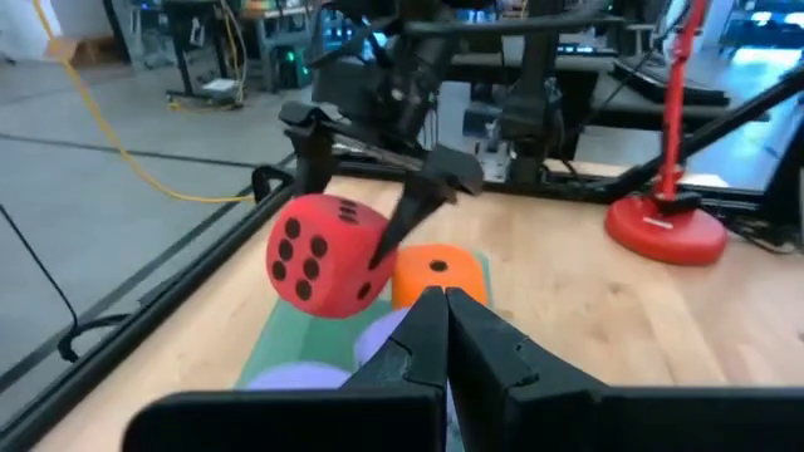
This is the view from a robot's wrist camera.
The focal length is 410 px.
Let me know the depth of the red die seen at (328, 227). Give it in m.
0.30 metres
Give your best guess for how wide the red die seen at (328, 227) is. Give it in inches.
4 inches
